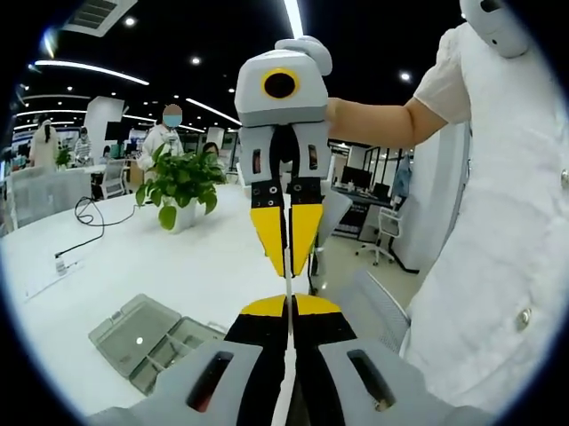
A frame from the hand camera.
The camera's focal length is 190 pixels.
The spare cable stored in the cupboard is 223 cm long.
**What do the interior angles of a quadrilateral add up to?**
The interior angles of a quadrilateral add up to 360 degrees.

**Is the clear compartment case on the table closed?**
No, it's open.

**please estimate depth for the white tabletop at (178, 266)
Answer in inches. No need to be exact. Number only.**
17

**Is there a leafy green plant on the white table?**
Yes, there is.

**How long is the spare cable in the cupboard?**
The spare cable is 223 cm long.

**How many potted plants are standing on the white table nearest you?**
There is one potted plant on it.

